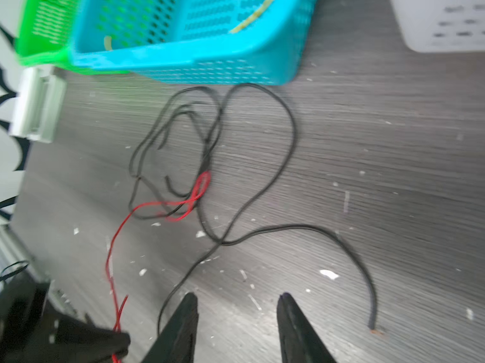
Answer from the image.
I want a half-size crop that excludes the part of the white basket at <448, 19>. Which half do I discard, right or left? right
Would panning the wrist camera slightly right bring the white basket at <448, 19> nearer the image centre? yes
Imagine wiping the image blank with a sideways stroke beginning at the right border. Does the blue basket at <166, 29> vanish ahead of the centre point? no
